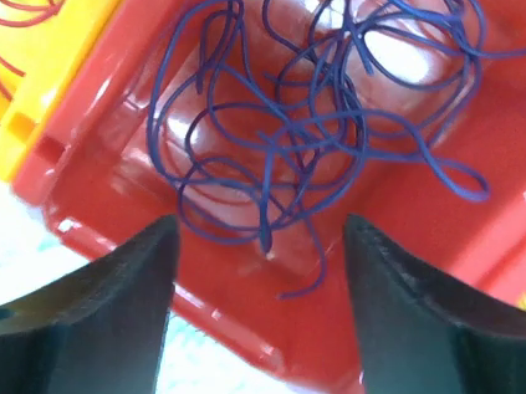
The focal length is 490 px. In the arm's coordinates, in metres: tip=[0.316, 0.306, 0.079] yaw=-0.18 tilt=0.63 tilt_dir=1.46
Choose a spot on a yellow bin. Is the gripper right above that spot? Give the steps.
Yellow bin: at (50, 49)
Where the gripper would land: (268, 182)
Gap right in the picture ≈ -0.051 m
Gap up in the picture ≈ 0.053 m
Picture right, in the arm's axes = (cos(yaw), sin(yaw)) = (cos(-0.18), sin(-0.18)) = (0.984, -0.179)
Picture up, in the arm's axes = (-sin(yaw), cos(yaw)) = (0.179, 0.984)
Move = gap right · picture right + gap up · picture up = -0.051 · (0.984, -0.179) + 0.053 · (0.179, 0.984) = (-0.041, 0.061) m
Goal = tip + move = (0.316, 0.306) + (-0.041, 0.061) = (0.275, 0.367) m
Length of the move = √((-0.041)² + 0.061²) = 0.073 m
Lined up (within 0.02 m)? 0.073 ≥ 0.02, so no
